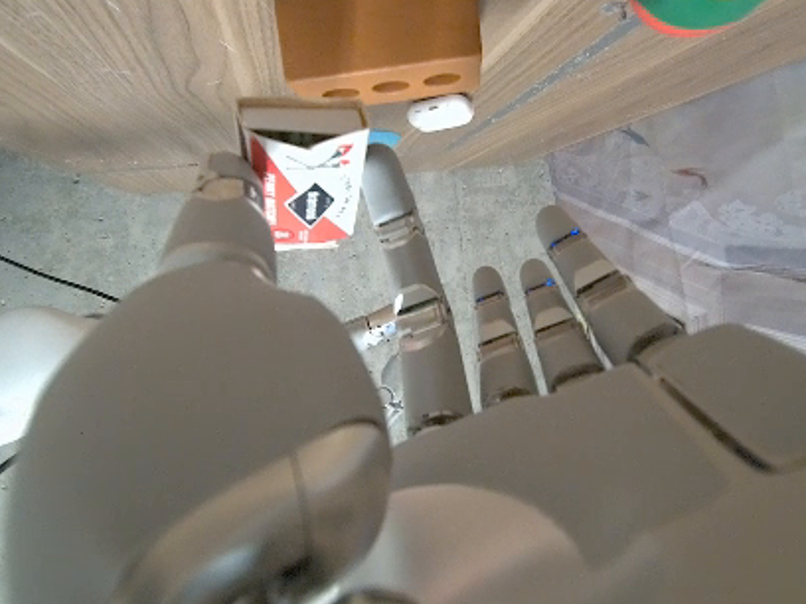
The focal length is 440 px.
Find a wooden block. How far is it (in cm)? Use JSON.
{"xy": [380, 38], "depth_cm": 21.8}
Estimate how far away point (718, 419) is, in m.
0.061
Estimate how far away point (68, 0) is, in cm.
19.7
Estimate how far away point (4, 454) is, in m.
0.714
